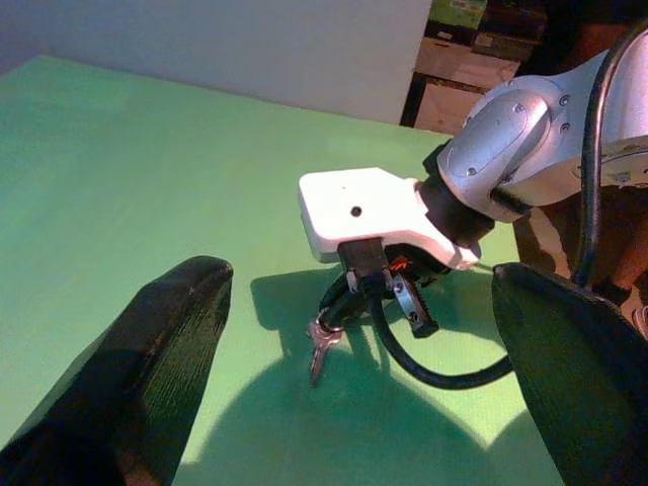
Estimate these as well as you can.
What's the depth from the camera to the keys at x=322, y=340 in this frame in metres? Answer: 0.262 m
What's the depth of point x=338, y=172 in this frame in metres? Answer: 0.210 m
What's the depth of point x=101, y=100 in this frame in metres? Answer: 0.444 m
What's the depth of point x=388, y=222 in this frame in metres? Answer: 0.200 m
